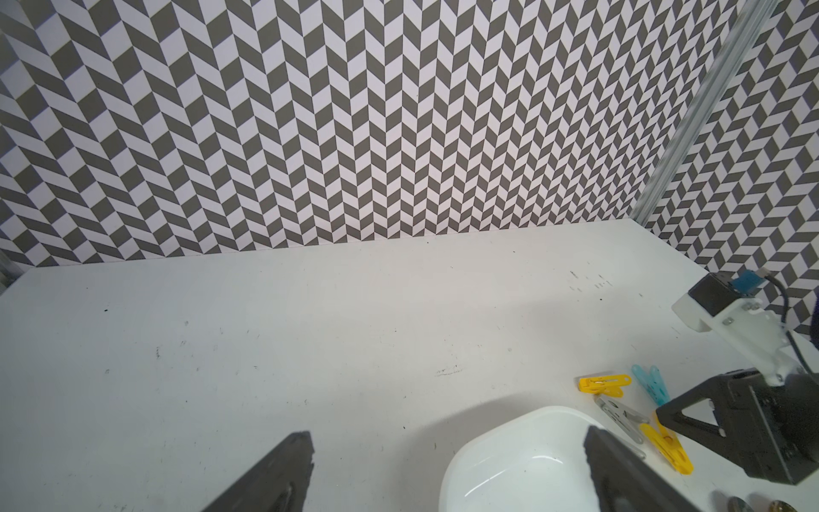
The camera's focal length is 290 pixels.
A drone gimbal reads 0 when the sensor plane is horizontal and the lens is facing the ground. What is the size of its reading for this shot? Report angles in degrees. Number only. 54
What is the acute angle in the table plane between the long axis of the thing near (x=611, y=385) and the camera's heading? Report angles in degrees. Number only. 89
